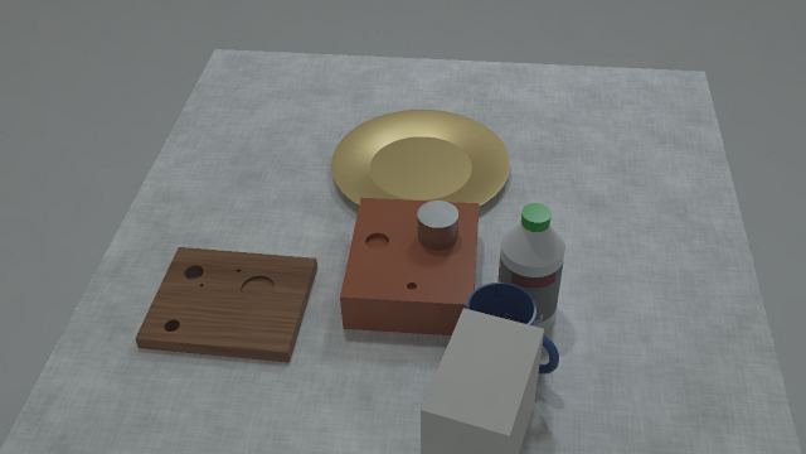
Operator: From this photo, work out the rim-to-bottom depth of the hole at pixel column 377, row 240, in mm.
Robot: 7 mm
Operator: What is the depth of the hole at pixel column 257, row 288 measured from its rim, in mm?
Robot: 5 mm
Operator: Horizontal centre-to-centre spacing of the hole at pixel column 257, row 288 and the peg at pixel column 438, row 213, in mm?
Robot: 212 mm
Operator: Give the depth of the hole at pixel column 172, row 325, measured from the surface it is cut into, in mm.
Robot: 13 mm
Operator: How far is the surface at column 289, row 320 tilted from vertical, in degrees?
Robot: 89 degrees
